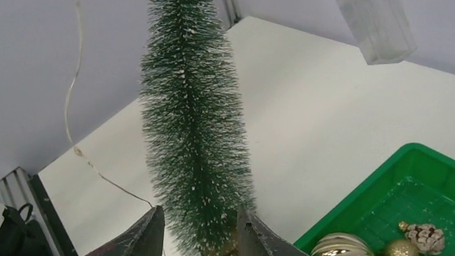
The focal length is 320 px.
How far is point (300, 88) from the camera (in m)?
0.655
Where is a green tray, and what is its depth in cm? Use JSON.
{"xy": [421, 186], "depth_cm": 45.2}
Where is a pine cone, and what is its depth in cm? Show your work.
Position in the image: (428, 237)
Endpoints: (425, 223), (425, 253)
Size in the image = 253 - 223 = 30 px
True size: about 3.6 cm
Depth = focal length * true size / size in the image = 320 * 3.6 / 30 = 38.4 cm
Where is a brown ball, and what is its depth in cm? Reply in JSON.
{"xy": [400, 253], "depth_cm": 38.0}
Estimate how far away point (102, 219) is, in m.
0.608
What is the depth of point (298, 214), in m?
0.490
